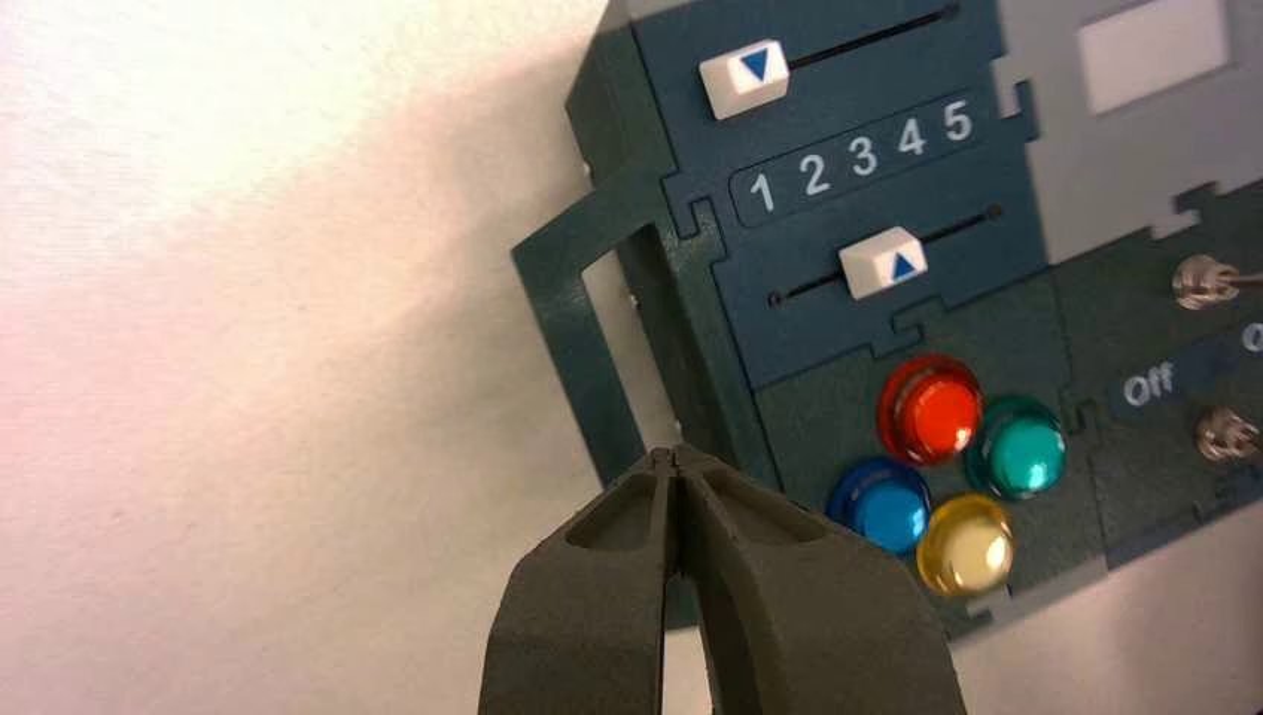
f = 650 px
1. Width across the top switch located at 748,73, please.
2.0 centimeters.
